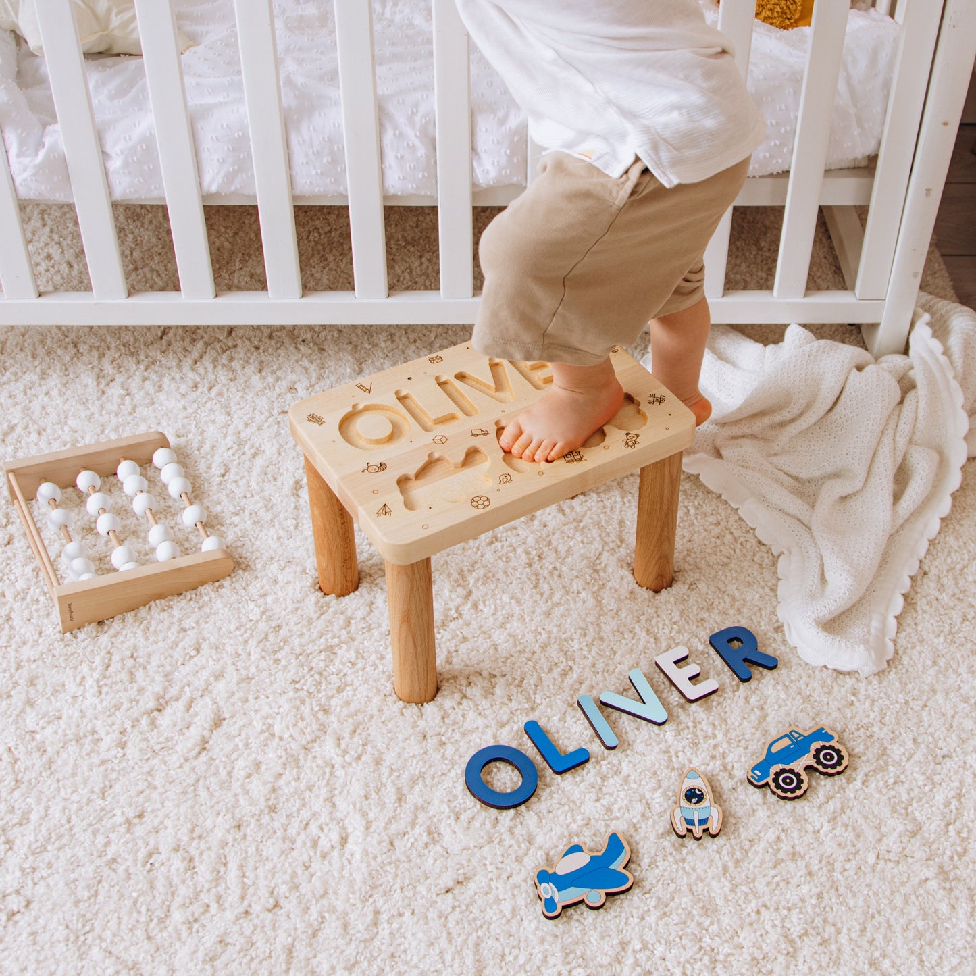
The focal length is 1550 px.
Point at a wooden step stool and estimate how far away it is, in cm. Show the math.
Location: (467, 478)
Edge pixels: (311, 508), (692, 431)
Size in pixels = sqrt((692 - 311)^2 + (508 - 431)^2) = 389 px
True size: about 33.8 cm
Depth = focal length * true size / size in pixels = 1550 * 33.8 / 389 = 134.7 cm
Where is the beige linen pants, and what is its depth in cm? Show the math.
Location: (594, 260)
Edge pixels: (474, 324), (748, 168)
Size in pixels = sqrt((748 - 474)^2 + (324 - 168)^2) = 315 px
True size: about 26.1 cm
Depth = focal length * true size / size in pixels = 1550 * 26.1 / 315 = 128.4 cm
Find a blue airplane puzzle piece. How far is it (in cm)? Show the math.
Location: (585, 877)
Edge pixels: (539, 897), (629, 855)
Size in pixels = sqrt((629 - 539)^2 + (897 - 855)^2) = 99 px
True size: about 7.9 cm
Depth = focal length * true size / size in pixels = 1550 * 7.9 / 99 = 123.7 cm
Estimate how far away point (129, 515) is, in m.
1.575
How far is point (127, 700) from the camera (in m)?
1.373
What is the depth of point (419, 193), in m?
1.605
